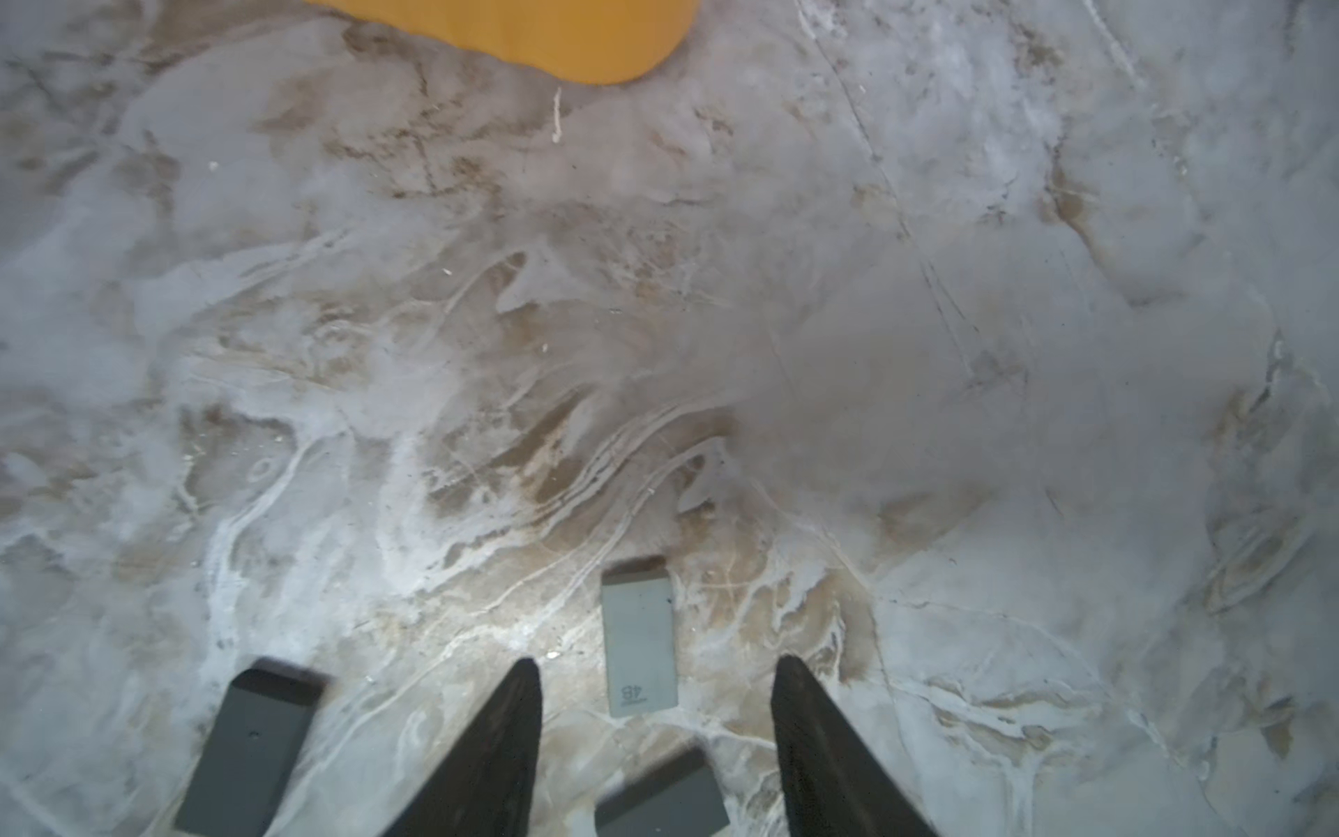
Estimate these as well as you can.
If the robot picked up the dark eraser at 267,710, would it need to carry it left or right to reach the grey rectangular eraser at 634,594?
right

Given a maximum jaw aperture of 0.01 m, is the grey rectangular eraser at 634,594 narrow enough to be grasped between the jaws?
no

